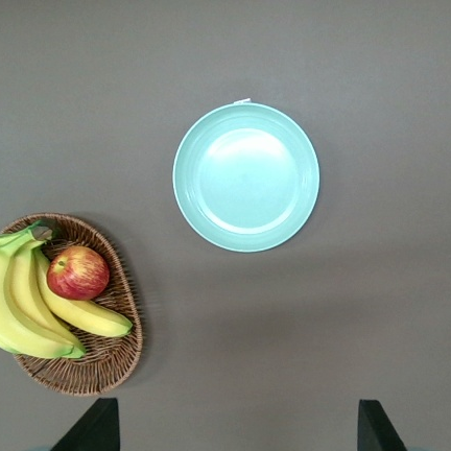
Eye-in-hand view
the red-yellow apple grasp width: 75 mm
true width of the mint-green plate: 198 mm
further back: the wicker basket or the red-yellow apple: the wicker basket
